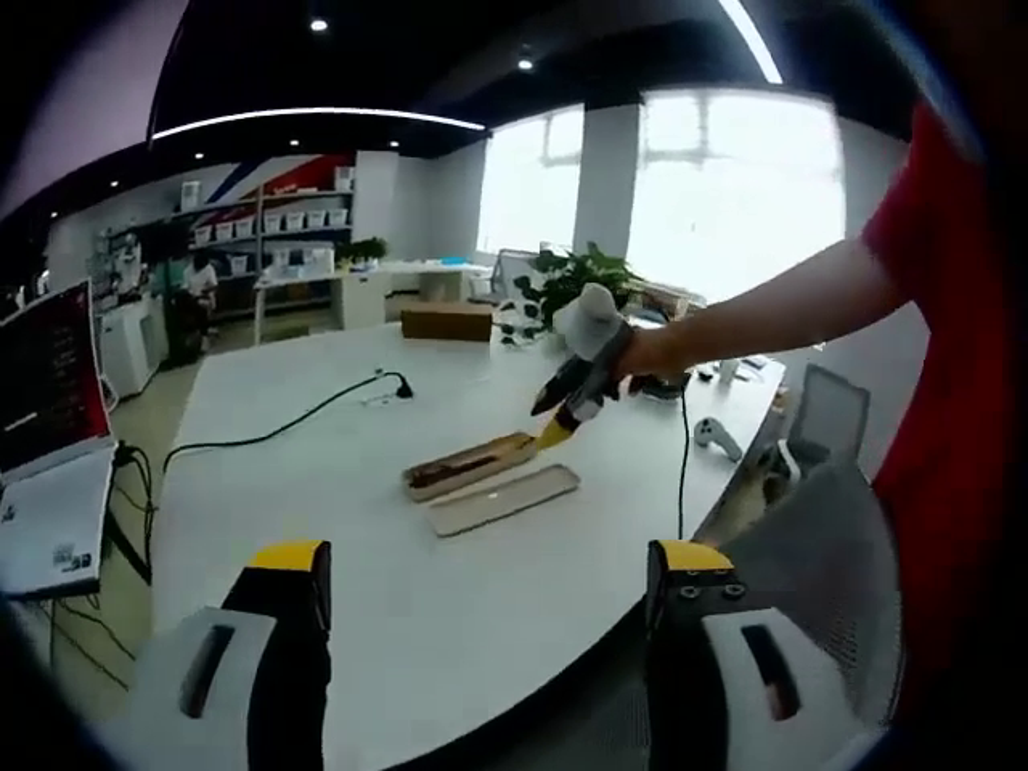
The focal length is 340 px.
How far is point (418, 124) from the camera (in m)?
4.31
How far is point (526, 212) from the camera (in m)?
3.81
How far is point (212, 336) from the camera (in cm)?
332.6
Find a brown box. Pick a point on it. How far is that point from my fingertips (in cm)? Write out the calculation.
Where the fingertips would meet: at (495, 519), depth: about 12.4 cm
Brown box: at (426, 320), depth: about 107.9 cm
Ahead = object depth - fingertip depth = 107.9 - 12.4 = 95.5 cm
Right of the fingertips: about -24.6 cm
Down from the fingertips: about -27.2 cm
Distance = sqrt(ahead^2 + right^2 + down^2) = sqrt(95.5^2 + (-24.6)^2 + (-27.2)^2) = 102.3 cm
